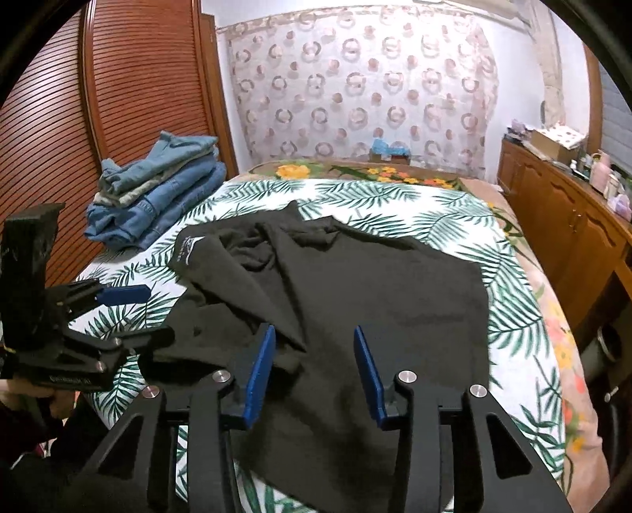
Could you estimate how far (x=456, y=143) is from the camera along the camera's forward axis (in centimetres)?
152.4

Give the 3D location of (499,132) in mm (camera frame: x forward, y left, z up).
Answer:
(1331, -1512, 1118)

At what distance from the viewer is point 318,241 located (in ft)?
0.869

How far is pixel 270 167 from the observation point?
142.1 cm

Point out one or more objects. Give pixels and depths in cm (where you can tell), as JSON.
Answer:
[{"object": "bed", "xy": [454, 205], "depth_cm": 33.3}, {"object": "black pants", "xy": [356, 300], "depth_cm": 21.1}, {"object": "floral blanket", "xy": [375, 172], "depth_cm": 126.2}, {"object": "curtain", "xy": [356, 87], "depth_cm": 151.1}, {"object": "slatted wooden door", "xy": [119, 99]}]

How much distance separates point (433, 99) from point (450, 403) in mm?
2078

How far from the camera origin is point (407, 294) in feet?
0.700

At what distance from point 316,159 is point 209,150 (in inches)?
70.36

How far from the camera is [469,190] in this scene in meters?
1.052

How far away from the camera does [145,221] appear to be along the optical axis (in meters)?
0.303

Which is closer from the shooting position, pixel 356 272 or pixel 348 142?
pixel 356 272

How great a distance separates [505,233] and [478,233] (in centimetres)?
68.9

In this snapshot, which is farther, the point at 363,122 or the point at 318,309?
the point at 363,122

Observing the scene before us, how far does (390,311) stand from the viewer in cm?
20.1

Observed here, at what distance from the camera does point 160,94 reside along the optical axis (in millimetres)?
706

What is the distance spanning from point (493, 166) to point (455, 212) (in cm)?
193.4

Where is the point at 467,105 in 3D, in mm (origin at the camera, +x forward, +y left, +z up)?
(1293, -1178, 1265)
